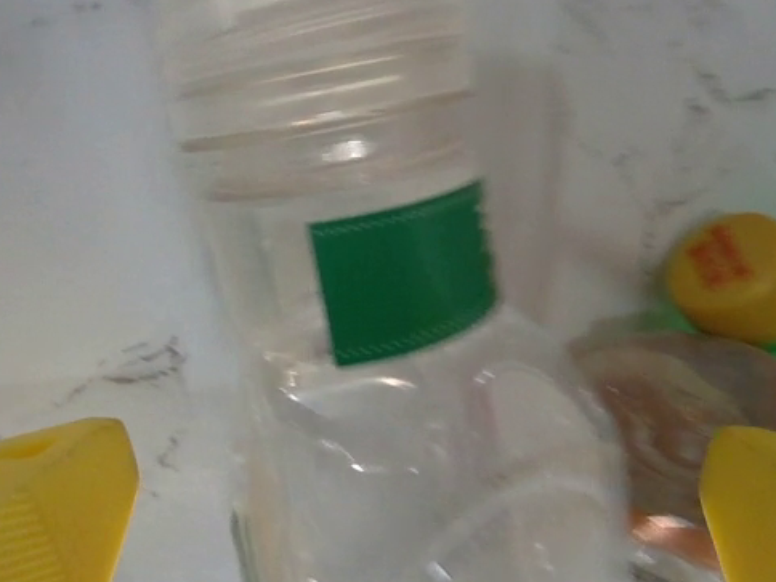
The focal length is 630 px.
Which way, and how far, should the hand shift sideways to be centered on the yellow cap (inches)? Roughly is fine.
Right by 3 in.
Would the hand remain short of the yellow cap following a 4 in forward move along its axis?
No.
